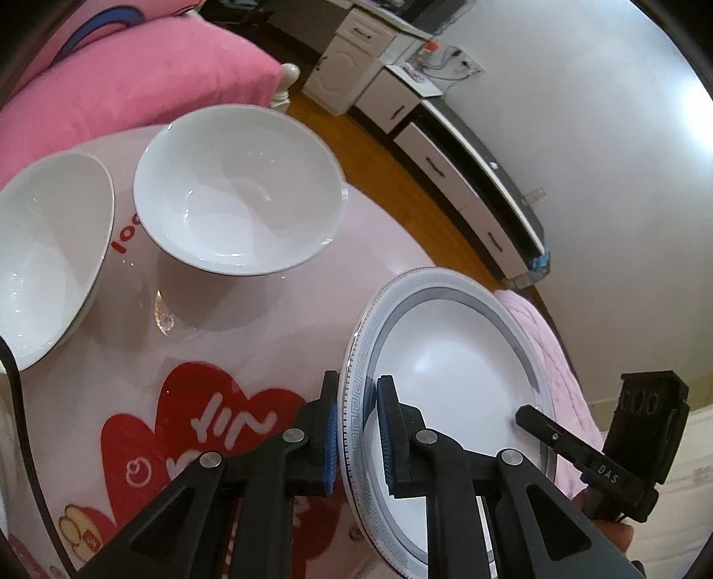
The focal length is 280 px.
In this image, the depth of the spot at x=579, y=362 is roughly 6ft.
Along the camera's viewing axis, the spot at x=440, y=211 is 5ft out.
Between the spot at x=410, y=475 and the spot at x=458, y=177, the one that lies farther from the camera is the spot at x=458, y=177.
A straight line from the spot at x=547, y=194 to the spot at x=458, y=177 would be 2ft long.
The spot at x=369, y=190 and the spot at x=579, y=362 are 7ft apart.
